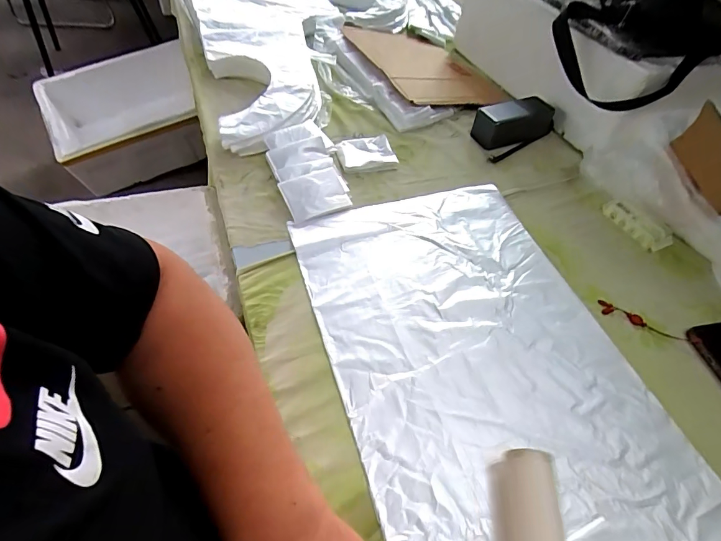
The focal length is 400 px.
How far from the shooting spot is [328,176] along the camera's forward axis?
0.559m

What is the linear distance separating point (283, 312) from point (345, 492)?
7.62 inches

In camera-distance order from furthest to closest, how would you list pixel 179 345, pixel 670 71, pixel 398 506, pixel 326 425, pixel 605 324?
pixel 670 71 → pixel 605 324 → pixel 326 425 → pixel 398 506 → pixel 179 345

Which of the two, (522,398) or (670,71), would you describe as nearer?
(522,398)

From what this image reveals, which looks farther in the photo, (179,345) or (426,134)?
(426,134)

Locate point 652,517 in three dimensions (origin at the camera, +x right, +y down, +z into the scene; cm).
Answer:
(25.0, 21.1, 33.9)

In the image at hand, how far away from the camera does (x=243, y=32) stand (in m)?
0.797

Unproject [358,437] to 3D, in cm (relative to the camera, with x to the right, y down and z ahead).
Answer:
(-0.2, 15.3, 36.3)

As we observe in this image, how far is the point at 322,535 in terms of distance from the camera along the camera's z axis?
26.8cm

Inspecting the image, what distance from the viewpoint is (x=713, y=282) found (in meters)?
0.512

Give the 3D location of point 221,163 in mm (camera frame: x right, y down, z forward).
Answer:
(-212, -163, 607)

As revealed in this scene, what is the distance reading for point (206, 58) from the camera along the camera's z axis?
75.7cm

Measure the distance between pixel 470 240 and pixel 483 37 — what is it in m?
0.540

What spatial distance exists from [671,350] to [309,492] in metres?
0.422

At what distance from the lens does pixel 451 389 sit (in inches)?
15.59

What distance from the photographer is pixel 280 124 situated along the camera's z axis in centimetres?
62.6

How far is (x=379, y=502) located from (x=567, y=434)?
190mm

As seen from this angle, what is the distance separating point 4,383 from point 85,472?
0.171 ft

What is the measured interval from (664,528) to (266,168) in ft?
2.006

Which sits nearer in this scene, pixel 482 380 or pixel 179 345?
pixel 179 345

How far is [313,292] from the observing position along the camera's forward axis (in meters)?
0.461

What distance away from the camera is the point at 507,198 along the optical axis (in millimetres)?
583

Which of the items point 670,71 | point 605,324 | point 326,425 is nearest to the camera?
point 326,425
